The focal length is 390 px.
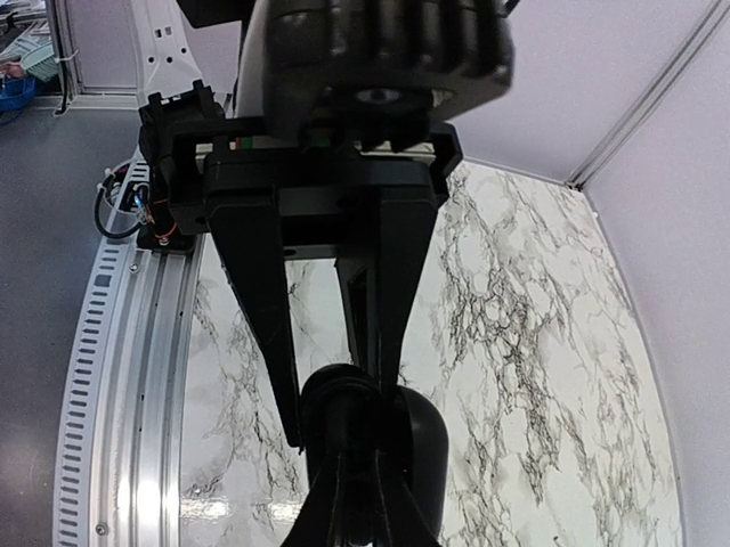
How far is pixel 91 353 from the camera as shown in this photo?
0.329 metres

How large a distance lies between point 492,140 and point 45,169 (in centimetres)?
75.1

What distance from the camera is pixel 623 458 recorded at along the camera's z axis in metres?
0.427

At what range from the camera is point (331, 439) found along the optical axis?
0.100 m

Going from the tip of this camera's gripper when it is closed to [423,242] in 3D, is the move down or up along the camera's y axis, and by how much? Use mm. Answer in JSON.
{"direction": "up", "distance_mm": 61}

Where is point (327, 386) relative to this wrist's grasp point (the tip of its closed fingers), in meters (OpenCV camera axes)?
(-0.009, -0.019, 0.014)

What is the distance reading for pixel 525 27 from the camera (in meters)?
0.487

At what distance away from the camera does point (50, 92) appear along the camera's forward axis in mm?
481

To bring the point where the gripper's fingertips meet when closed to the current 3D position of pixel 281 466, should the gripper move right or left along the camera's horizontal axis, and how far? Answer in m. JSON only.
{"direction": "left", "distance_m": 0.070}

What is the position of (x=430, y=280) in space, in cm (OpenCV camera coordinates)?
(9.5, 1.3, 49.1)

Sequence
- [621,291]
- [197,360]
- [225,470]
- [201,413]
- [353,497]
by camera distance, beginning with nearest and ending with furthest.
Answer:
[353,497] → [225,470] → [201,413] → [197,360] → [621,291]

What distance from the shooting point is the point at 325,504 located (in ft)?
0.226

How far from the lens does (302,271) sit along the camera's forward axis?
1.468 feet

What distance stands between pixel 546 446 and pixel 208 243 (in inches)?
18.67

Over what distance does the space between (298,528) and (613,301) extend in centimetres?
69.4

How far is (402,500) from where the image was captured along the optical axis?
69 millimetres

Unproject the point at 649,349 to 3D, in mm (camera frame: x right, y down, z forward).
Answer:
(526, 140, 558)

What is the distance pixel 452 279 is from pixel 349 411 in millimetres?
419

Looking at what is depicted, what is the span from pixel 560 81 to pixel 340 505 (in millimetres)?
728

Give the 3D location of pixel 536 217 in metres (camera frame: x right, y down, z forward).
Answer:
(0.314, -0.093, 0.629)

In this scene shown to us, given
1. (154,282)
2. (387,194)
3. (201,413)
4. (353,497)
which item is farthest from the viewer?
(154,282)

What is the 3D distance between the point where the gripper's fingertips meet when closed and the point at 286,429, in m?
0.029

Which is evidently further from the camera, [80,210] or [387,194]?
[80,210]

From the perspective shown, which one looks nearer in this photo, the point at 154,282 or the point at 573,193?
the point at 154,282

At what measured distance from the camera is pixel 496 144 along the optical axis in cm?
69.8

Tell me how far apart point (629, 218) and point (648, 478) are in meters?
0.485

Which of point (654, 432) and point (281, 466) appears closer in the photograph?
point (281, 466)
